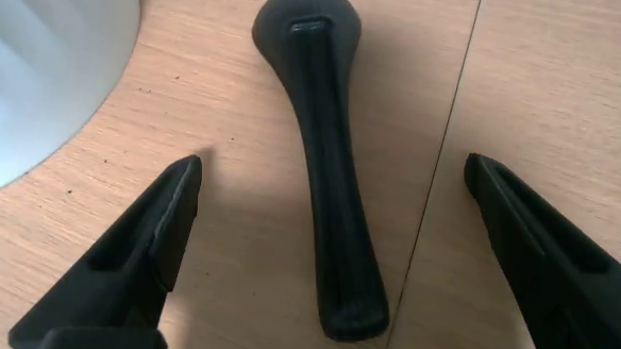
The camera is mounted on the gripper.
Query: Is distance camera to the spot at pixel (82,97) smaller than 7 cm? True or false?
Result: false
Query: What is the true 3D distance from the spot at pixel (566,60) to the spot at pixel (147,175) (centimetres)? No need to be exact.
Result: 16 cm
Query: If you measured from the camera, how much farther would the spot at pixel (571,23) be than the black utensil handle near (326,177) (centimetres)? No need to be exact.
Result: 3 cm
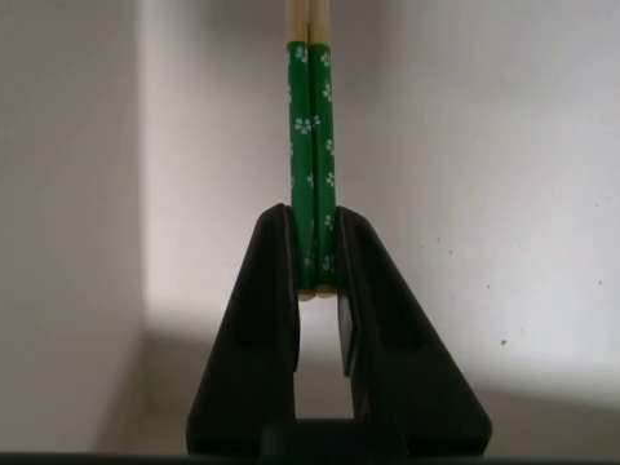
Query: Is distance camera to the spot at pixel (49,302) smaller than 8 cm? True or false?
Result: false
Query: What is the true 3D distance from the spot at pixel (54,344) to the spot at pixel (279,136) (centimetres)? No need to be exact.
Result: 14 cm
